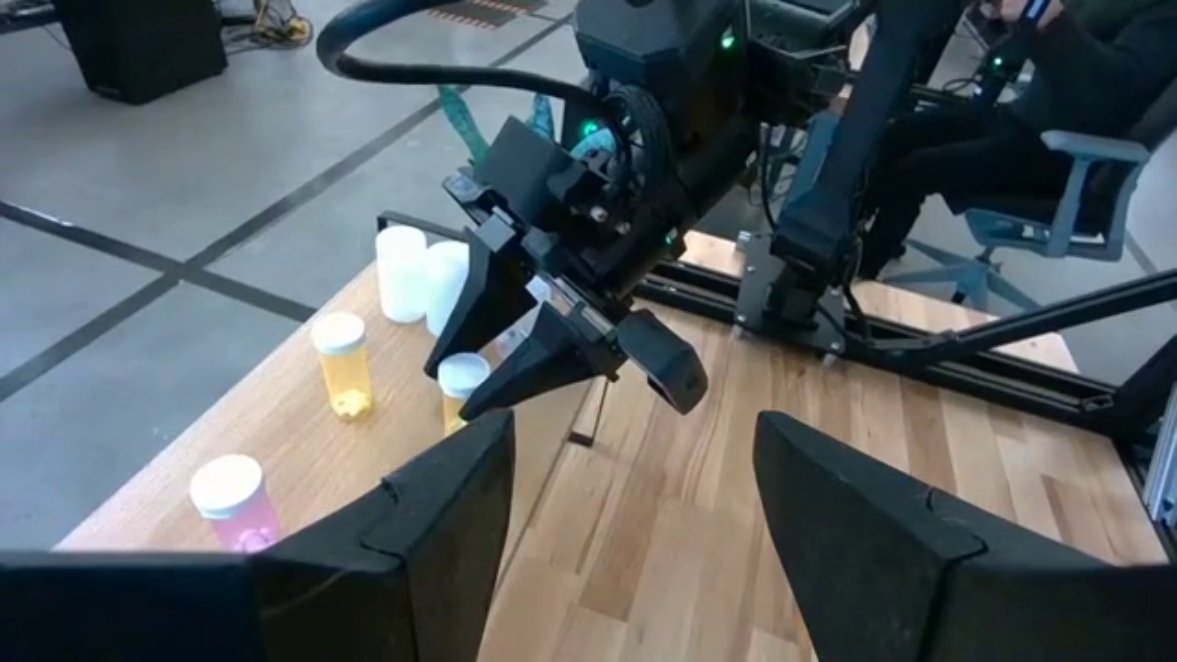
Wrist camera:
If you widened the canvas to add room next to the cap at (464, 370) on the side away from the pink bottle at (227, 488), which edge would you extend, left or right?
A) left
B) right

B

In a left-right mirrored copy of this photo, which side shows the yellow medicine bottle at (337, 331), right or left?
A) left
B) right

B

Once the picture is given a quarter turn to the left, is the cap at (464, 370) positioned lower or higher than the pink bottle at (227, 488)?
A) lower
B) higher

B

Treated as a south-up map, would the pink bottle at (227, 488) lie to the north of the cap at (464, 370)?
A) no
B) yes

B

